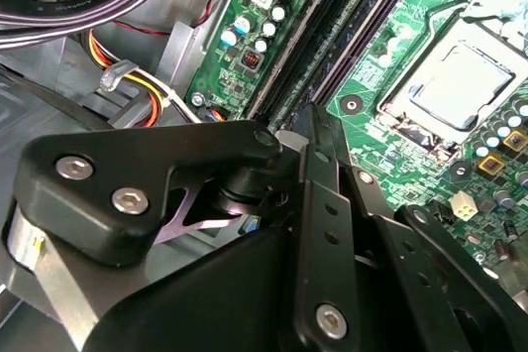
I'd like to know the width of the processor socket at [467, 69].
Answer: About 6.6 cm
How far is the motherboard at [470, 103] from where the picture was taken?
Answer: About 19.8 cm
